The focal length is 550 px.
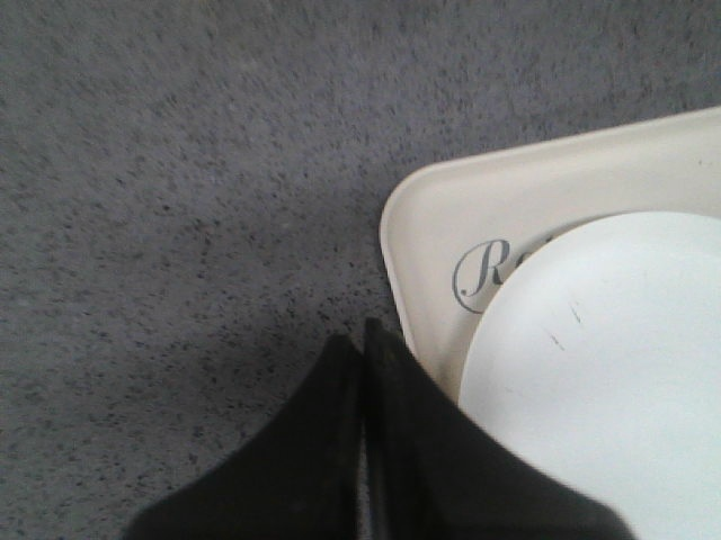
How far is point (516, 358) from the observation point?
0.232 meters

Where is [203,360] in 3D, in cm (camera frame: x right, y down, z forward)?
(-6.6, 4.9, 23.3)

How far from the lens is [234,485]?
6.5 centimetres

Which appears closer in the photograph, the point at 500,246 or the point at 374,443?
the point at 374,443

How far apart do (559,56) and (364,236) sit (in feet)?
0.451

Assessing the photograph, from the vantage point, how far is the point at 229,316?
0.785ft

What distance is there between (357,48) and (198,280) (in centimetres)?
14.0

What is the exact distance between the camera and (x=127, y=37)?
27.9 cm

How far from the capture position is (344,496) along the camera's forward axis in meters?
0.070

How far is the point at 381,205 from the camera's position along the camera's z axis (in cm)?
25.6

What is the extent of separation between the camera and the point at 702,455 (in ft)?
0.734

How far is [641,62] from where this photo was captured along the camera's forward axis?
0.280 meters

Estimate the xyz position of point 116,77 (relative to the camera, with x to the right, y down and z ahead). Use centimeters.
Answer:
(-12.0, -8.2, 27.3)

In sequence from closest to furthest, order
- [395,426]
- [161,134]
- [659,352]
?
[395,426]
[659,352]
[161,134]

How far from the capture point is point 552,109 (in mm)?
271

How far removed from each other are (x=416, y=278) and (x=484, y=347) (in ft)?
0.136

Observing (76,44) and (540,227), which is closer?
(540,227)

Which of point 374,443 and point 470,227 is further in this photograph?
point 470,227

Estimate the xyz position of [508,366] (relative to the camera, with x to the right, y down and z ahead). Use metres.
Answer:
(0.061, 0.050, 0.230)

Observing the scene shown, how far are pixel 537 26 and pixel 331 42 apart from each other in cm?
10.6

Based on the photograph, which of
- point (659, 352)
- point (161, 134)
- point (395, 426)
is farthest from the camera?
point (161, 134)

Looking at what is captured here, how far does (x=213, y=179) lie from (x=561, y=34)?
190 mm

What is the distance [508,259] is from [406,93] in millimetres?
96
